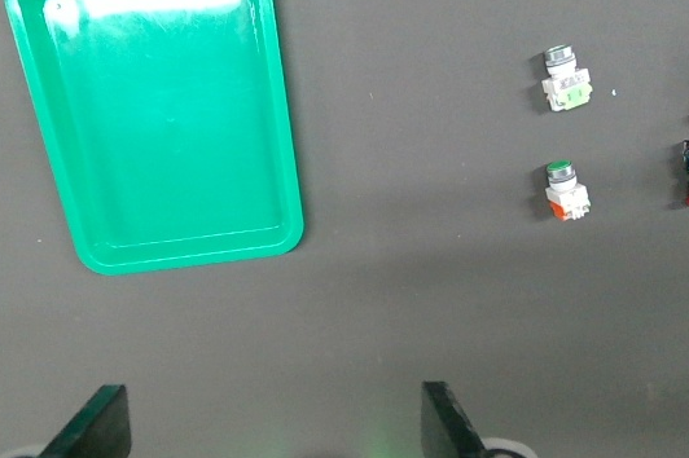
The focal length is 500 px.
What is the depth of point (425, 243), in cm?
60.0
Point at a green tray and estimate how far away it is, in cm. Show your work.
Position in the image: (146, 45)
Opposite edges: (39, 125), (284, 90)
Span in the image = sqrt((284 - 39)^2 + (125 - 90)^2) = 247 px
Physical span: about 26.4 cm
Distance from the camera = focal length * physical span / span in the image = 500 * 26.4 / 247 = 53.4 cm
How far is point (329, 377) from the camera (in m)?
0.657
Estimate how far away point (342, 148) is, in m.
0.564
